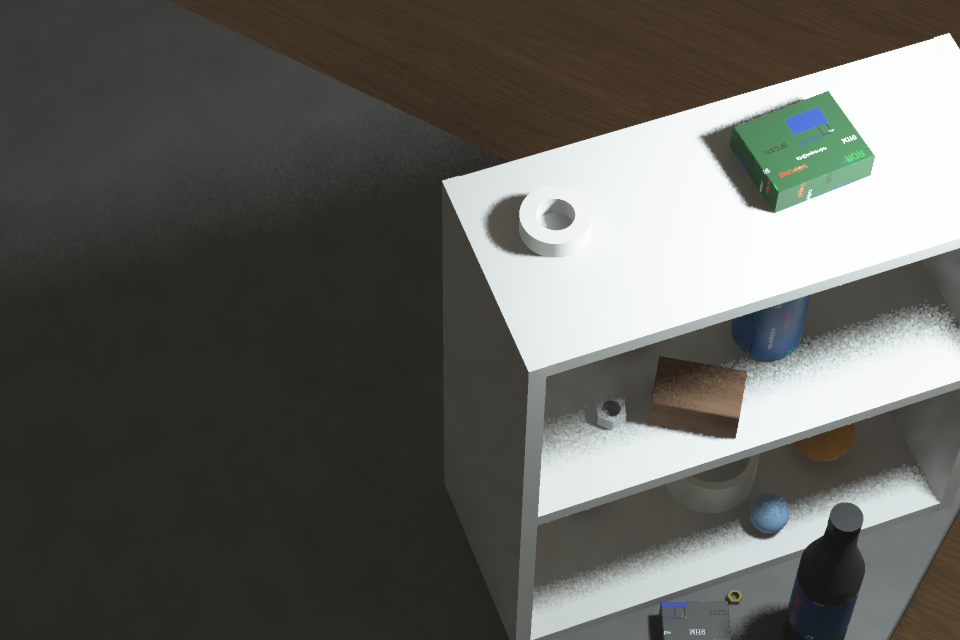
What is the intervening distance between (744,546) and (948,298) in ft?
1.086

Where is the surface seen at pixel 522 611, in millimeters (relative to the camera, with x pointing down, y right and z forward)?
(274, 40, 2190)

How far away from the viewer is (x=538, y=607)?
2271 millimetres

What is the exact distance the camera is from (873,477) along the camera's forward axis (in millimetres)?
2355

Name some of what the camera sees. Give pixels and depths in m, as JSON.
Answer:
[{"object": "box", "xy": [801, 151], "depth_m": 1.929}, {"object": "block", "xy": [697, 397], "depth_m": 2.074}]

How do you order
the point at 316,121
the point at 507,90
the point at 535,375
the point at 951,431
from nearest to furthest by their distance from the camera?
1. the point at 535,375
2. the point at 951,431
3. the point at 316,121
4. the point at 507,90

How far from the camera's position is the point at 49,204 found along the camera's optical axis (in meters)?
2.555

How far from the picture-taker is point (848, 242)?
1.913m

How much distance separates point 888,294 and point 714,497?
0.278m

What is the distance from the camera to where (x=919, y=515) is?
2.346 m

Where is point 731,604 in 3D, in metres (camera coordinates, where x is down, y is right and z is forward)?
(0.279, 0.247, 2.291)

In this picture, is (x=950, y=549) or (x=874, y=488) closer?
(x=874, y=488)

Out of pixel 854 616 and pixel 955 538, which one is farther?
pixel 955 538

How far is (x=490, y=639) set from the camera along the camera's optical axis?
226.8 cm

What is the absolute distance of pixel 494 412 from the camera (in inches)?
79.35

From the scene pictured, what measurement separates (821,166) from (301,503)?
0.703 m

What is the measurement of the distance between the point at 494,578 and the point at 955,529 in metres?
1.075

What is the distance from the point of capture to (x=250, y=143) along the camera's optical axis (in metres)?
2.605
